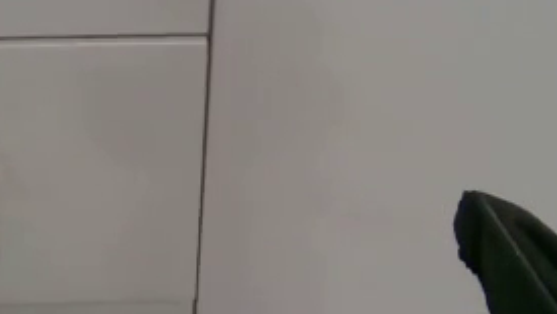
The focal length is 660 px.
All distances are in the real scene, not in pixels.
Judging from the image, how far is point (171, 207) from point (71, 304)? No need to be exact. Tell me briefly.
=> distance from point (171, 207) to point (71, 304) is roughly 0.14m
Quick one: point (118, 29) or point (171, 207), which is farther out from the camera? Use a full sentence.
=> Between point (171, 207) and point (118, 29), the more distant from the lens is point (171, 207).
Which is more close to camera, point (335, 21) or point (71, 304)? Use a full sentence.
=> Between point (335, 21) and point (71, 304), the lens is nearest to point (335, 21).
